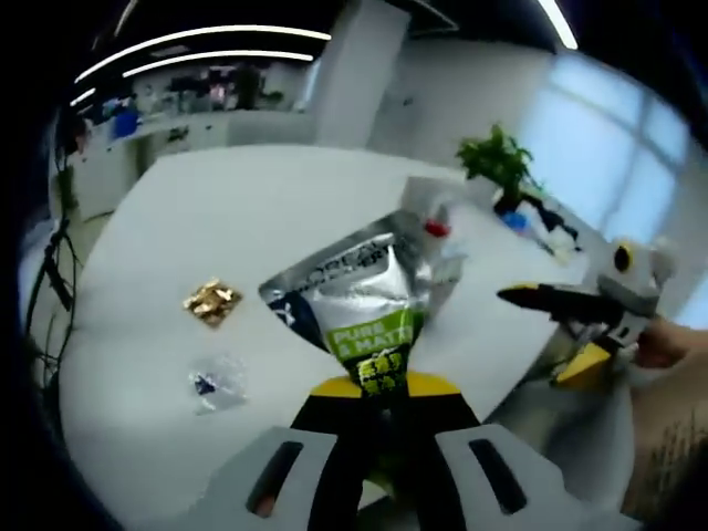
1. Please tell me the depth of the silver pouch @ (x=360, y=292) as seen from the camera. Measure in meters. Format: JSON
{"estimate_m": 0.119}
2. What's the depth of the point at (x=239, y=302) in this frame, in meters? Format: JSON
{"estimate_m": 0.265}
3. Estimate the real-world distance between the point at (x=391, y=185) and the red collar @ (x=437, y=228). Measure in meters. Format: JSON
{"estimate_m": 0.549}
4. I need the depth offset of the white table @ (x=254, y=210) relative to the red collar @ (x=437, y=228), please. Measure in meters. Format: JSON
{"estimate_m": 0.152}
5. Work out whether the potted plant @ (x=498, y=160) or the gold wrapper @ (x=210, y=302) is the more distant one. Format: JSON
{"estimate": "potted plant"}
6. Give the depth of the point at (x=511, y=113) relative to the camera. Measure in meters. Format: JSON
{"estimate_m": 1.647}
7. Range to the point at (x=231, y=154), in meters? Format: JSON
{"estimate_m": 0.689}
8. Could you estimate how far the point at (x=391, y=185) is from the camera, in meters? Format: JSON
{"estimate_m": 0.769}
